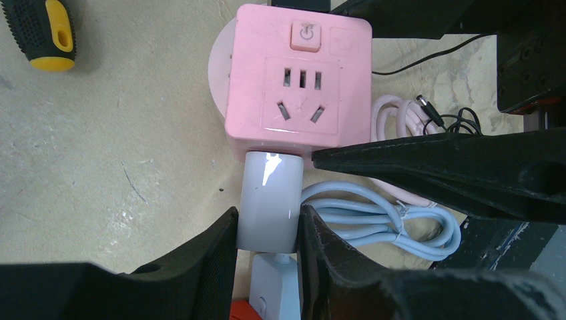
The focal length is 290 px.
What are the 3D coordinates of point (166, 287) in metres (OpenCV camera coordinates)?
(-0.022, 0.023, 0.052)

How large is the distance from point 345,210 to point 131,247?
16.8cm

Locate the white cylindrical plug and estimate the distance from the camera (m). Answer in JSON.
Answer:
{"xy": [269, 197], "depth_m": 0.120}

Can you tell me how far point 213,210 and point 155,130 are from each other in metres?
0.073

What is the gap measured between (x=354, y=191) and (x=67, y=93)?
0.705ft

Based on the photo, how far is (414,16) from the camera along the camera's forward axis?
121 millimetres

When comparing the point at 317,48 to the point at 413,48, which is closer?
the point at 317,48

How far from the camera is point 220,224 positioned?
0.372 feet

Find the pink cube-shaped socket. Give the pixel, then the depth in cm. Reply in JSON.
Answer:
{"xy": [298, 80], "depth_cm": 11.5}

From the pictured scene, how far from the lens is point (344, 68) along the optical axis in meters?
0.118

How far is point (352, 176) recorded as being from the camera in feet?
0.837

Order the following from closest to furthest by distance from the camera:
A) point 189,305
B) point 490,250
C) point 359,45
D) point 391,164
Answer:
point 189,305, point 391,164, point 359,45, point 490,250

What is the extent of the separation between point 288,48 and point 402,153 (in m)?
0.061

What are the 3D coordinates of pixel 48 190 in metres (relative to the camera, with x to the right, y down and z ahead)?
(-0.161, 0.019, 0.191)

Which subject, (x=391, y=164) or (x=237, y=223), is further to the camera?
(x=237, y=223)

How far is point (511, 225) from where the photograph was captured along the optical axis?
1.033 ft

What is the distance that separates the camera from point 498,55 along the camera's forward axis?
12.7cm

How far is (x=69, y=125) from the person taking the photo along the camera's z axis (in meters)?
0.190

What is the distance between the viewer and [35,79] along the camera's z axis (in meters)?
0.182
